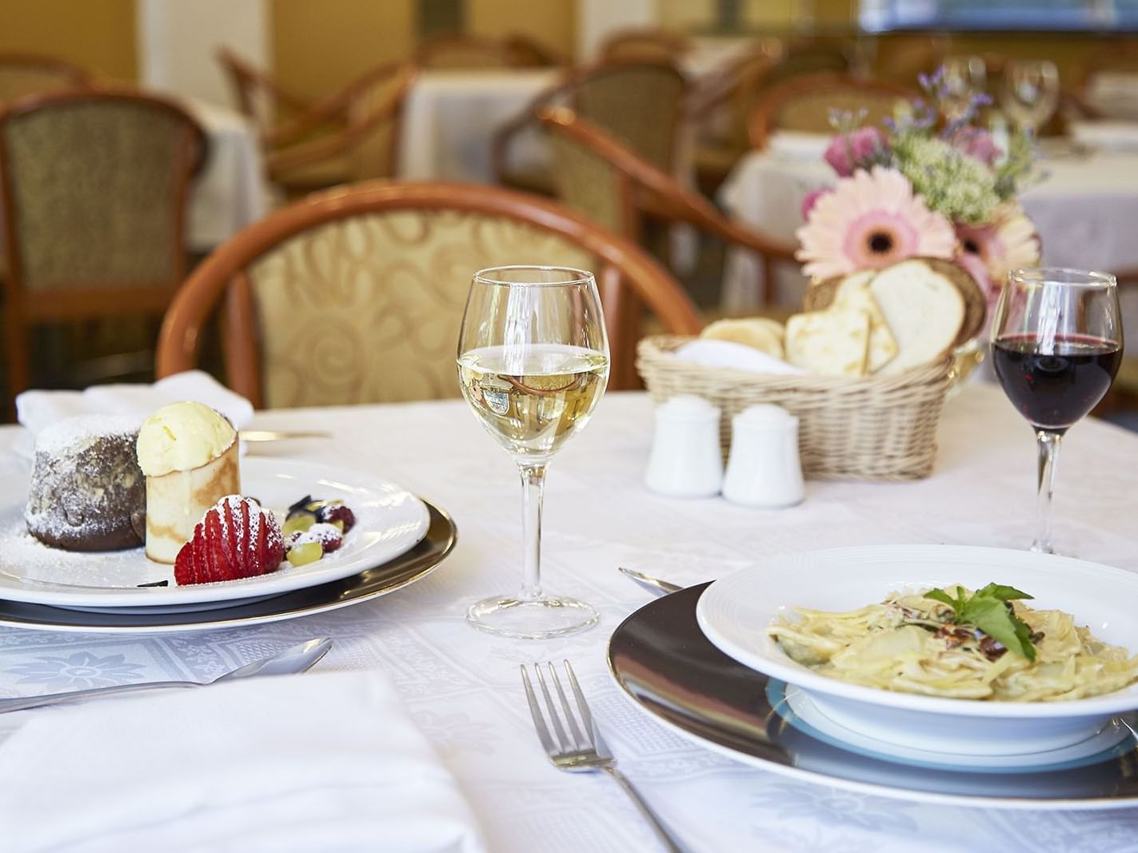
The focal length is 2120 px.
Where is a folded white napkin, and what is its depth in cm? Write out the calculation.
Pixel: (126, 403)
Edges: (17, 412), (247, 400)
Span in the image = sqrt((247 - 17)^2 + (412 - 400)^2) = 230 px
Actual span ≈ 14.7 cm
Distance from the camera = focal length * actual span / span in the image = 2120 * 14.7 / 230 = 135.5 cm
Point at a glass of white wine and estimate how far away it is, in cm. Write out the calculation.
Pixel: (534, 409)
Edges: (530, 638), (534, 266)
Span in the image = sqrt((534 - 530)^2 + (638 - 266)^2) = 372 px
Actual span ≈ 19.0 cm
Distance from the camera = focal length * actual span / span in the image = 2120 * 19.0 / 372 = 108.3 cm
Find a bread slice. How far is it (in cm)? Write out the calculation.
Pixel: (919, 312)
Edges: (908, 261), (928, 363)
Span in the image = sqrt((928 - 908)^2 + (363 - 261)^2) = 104 px
Actual span ≈ 6.7 cm
Distance from the camera = focal length * actual span / span in the image = 2120 * 6.7 / 104 = 136.6 cm
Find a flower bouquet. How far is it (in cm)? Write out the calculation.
Pixel: (922, 193)
Edges: (804, 207), (1038, 175)
Span in the image = sqrt((1038 - 804)^2 + (207 - 175)^2) = 236 px
Actual span ≈ 16.0 cm
Distance from the camera = focal length * actual span / span in the image = 2120 * 16.0 / 236 = 143.7 cm
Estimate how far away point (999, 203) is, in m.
1.44
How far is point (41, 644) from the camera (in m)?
1.07
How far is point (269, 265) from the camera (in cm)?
178.1
